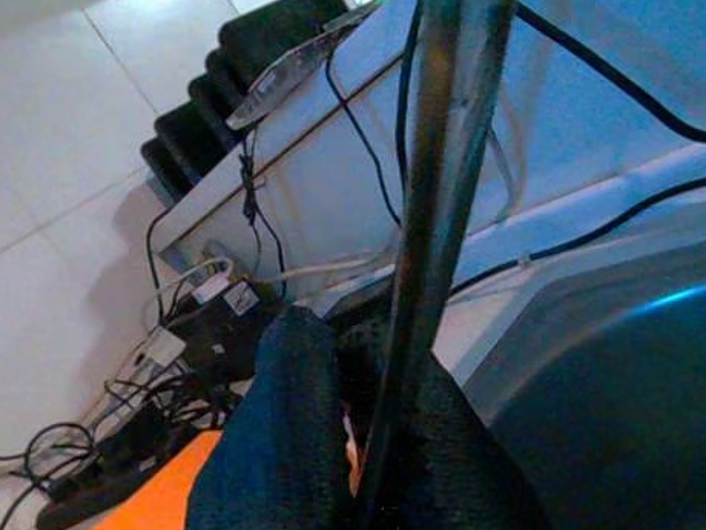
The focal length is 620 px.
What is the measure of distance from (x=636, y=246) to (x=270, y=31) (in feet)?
1.524

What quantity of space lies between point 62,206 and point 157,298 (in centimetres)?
19.6

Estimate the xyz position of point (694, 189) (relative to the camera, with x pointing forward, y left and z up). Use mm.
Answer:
(420, -220, 48)

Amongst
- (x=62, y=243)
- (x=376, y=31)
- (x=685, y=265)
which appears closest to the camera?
(x=685, y=265)

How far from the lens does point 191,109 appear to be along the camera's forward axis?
2.685ft

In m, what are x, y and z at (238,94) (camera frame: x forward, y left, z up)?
(0.728, 0.136, 0.200)

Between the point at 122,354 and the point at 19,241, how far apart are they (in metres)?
0.218

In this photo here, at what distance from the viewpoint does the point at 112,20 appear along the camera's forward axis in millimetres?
1000

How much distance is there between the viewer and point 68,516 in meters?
0.683

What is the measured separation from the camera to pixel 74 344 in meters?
0.858

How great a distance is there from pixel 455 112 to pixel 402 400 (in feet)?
0.098

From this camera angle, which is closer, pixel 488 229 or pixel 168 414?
pixel 488 229

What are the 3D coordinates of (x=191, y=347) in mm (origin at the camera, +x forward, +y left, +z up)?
(778, 209, -107)

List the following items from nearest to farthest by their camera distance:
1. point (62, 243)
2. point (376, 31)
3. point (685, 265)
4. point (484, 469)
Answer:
point (484, 469), point (685, 265), point (376, 31), point (62, 243)

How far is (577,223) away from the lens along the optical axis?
1.596ft

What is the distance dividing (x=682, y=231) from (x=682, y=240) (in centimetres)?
1.1

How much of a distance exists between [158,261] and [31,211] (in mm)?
198

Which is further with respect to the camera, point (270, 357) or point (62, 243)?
point (62, 243)

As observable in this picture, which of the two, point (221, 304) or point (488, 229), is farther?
point (221, 304)

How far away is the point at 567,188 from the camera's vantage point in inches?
19.35

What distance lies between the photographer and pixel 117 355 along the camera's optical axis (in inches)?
34.87

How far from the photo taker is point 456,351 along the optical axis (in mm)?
476

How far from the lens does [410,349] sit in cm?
6.4
